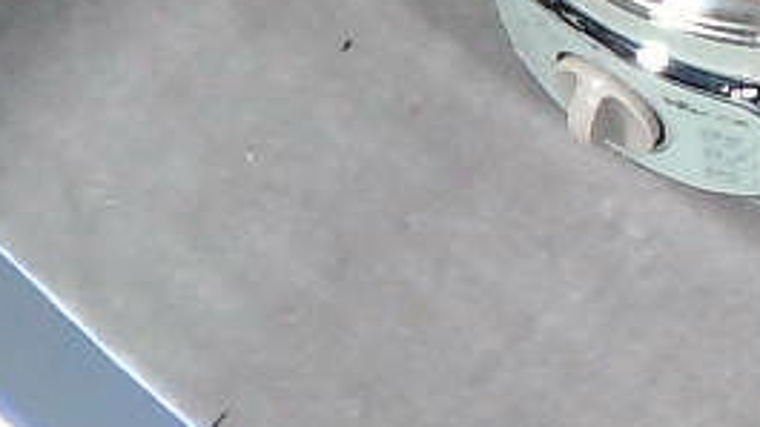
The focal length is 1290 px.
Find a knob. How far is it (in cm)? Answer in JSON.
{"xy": [606, 110], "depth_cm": 39.0}
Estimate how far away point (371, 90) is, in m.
0.514
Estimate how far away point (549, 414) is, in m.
0.459
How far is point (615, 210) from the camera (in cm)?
47.6
